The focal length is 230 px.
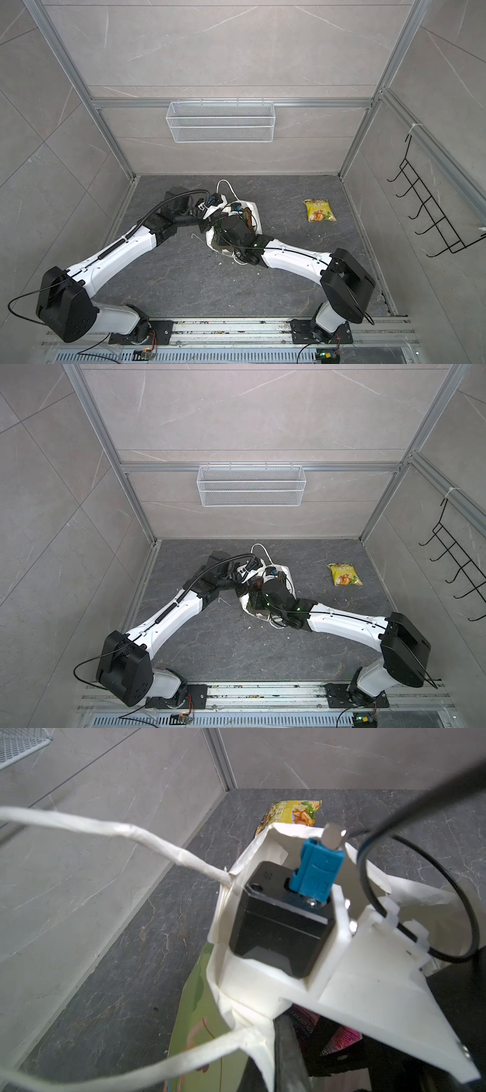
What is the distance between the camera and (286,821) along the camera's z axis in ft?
1.573

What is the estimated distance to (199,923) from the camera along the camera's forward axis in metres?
0.460

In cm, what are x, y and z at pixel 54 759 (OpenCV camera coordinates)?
(-29.6, -22.6, 40.6)

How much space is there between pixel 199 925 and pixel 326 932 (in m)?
0.403

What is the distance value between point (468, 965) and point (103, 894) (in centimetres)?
56.5

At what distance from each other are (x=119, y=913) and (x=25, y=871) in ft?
0.533

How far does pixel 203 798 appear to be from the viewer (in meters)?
0.691

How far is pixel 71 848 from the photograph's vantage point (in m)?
0.448

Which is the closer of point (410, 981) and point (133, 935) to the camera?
point (410, 981)

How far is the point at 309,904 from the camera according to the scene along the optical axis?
0.239 feet

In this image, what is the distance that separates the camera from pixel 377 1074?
86mm

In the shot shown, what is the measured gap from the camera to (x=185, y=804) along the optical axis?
63.9cm

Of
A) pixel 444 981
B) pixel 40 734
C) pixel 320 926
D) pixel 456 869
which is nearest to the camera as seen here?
pixel 320 926

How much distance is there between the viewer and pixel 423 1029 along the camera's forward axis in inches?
2.66

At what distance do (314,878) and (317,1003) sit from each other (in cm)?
3.9

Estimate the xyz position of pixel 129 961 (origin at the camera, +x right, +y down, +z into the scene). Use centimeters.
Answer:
(-20.5, 8.9, 46.3)

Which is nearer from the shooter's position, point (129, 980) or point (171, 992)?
point (171, 992)

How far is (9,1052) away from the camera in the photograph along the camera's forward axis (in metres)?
0.428

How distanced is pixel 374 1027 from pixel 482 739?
684 mm

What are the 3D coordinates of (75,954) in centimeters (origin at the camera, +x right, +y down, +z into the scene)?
(-30.9, 7.7, 48.5)

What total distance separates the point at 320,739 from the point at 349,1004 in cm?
67.5

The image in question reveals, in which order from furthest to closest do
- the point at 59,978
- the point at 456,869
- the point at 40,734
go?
the point at 59,978 > the point at 456,869 > the point at 40,734

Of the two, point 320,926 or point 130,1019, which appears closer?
point 320,926
